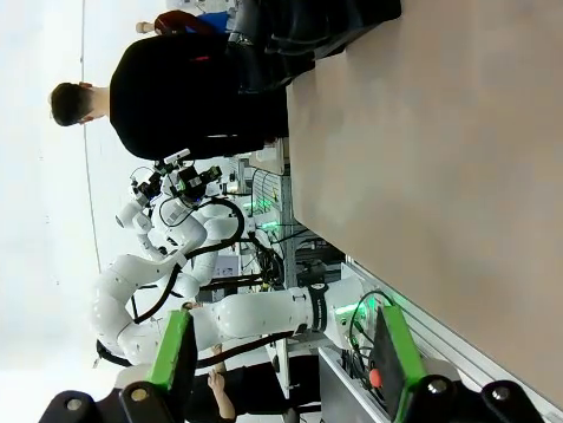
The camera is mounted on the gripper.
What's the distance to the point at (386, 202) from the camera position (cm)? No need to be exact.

approx. 64 cm

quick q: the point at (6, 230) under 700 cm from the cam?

yes

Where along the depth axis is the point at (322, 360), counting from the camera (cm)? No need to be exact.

approx. 132 cm

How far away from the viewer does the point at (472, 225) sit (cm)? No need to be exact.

approx. 43 cm

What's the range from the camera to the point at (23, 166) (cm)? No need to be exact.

approx. 408 cm

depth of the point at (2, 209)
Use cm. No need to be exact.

approx. 409 cm

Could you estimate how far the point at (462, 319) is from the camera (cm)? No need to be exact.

approx. 46 cm

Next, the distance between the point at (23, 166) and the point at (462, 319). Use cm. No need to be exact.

approx. 478 cm

